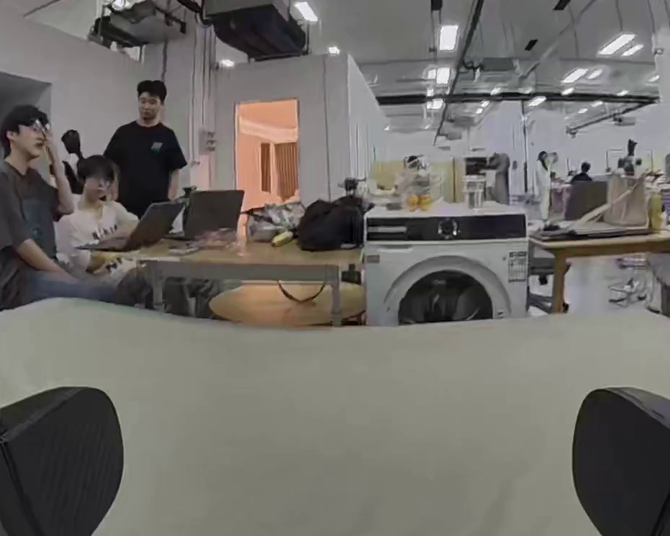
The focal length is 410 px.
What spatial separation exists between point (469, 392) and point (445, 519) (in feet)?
1.117

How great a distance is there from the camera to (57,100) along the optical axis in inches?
162.02

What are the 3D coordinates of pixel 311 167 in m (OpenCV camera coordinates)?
(-0.373, -1.584, 6.366)

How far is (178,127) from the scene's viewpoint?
5912mm

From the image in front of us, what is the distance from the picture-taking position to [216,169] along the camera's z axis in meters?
6.470

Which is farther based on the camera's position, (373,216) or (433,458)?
(373,216)

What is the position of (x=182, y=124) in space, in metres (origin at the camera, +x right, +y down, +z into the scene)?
(-2.444, -2.191, 5.901)

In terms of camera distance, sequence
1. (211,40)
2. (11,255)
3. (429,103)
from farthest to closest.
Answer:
1. (429,103)
2. (211,40)
3. (11,255)

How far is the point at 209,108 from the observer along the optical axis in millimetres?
6230

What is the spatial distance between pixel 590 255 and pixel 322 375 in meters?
1.064

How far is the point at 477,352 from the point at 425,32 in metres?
8.388

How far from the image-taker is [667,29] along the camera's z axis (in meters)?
4.167

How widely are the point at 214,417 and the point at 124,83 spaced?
6157mm

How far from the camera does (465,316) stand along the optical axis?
150.1 cm

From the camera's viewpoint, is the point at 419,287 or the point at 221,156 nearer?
the point at 419,287

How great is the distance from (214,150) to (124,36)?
7.876ft

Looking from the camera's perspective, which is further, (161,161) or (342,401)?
(161,161)

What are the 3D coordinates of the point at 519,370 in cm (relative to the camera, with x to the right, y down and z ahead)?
(38.2, 22.6, 79.4)

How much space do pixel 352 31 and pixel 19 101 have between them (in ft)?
21.680

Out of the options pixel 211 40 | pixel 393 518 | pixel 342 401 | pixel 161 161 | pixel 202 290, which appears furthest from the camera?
pixel 211 40

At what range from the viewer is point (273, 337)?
1097 mm

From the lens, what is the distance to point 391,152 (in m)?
8.110

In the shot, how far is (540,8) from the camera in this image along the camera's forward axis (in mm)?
6765
